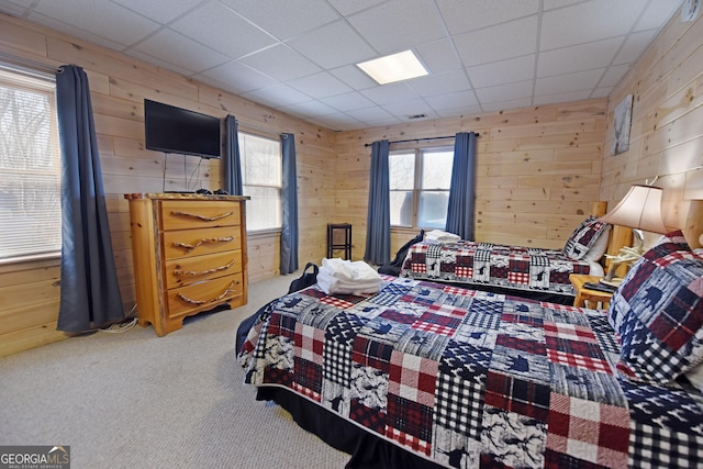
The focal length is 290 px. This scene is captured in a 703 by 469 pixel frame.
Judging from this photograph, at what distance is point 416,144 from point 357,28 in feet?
8.80

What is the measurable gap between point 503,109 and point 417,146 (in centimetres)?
125

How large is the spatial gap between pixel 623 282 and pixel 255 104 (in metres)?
3.96

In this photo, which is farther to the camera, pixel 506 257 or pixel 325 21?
pixel 506 257

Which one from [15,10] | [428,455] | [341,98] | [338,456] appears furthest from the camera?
[341,98]

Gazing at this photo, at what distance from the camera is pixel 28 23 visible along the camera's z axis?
2061 mm

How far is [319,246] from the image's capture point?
5.11m

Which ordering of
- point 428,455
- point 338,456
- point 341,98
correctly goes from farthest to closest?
point 341,98 > point 338,456 > point 428,455

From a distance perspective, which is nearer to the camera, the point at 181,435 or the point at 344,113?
the point at 181,435

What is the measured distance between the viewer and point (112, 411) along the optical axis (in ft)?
5.21

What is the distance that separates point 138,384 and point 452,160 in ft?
14.4

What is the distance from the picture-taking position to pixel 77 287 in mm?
2254

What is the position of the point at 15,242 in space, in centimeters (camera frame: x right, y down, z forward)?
(-246, 6, 213)

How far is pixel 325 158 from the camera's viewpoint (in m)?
5.08

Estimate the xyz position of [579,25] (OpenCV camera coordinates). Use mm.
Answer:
(1608, -1473, 2049)

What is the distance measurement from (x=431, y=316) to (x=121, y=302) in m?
2.60

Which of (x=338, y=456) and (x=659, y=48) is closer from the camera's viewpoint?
(x=338, y=456)

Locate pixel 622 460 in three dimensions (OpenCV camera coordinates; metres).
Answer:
(0.76, 0.63, 0.81)

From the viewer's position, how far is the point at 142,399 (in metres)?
1.68

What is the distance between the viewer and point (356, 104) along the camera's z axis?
379 cm

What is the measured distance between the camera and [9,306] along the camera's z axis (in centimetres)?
210

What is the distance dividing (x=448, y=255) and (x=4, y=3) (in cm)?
389

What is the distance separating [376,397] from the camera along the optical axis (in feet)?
3.95
